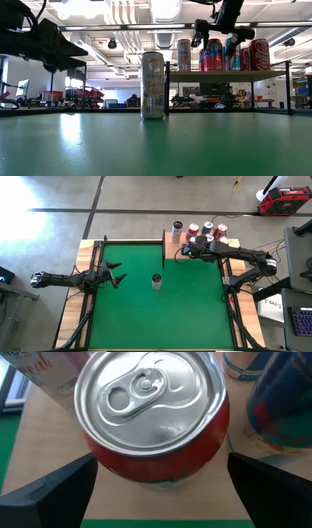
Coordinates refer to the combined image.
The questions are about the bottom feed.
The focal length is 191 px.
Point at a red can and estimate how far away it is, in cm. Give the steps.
Location: (153, 408)
Opposite edges: (83, 429), (225, 383)
Span in pixels = sqrt((225 - 83)^2 + (429 - 383)^2) = 149 px
Physical span ≈ 6.0 cm
Distance = focal length * physical span / span in pixels = 191 * 6.0 / 149 = 7.7 cm
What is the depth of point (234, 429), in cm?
15.1
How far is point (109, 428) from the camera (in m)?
0.076
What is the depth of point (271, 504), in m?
0.076
